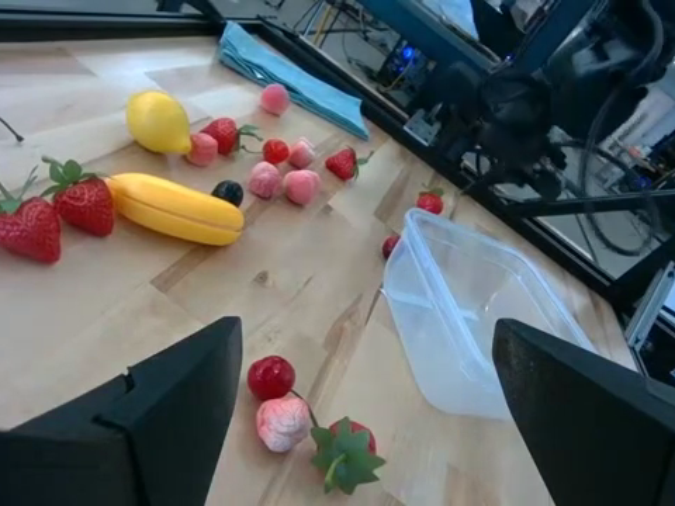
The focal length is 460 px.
<question>How long is the banana at [163, 205] in actual size?</question>
<answer>around 0.101 m</answer>
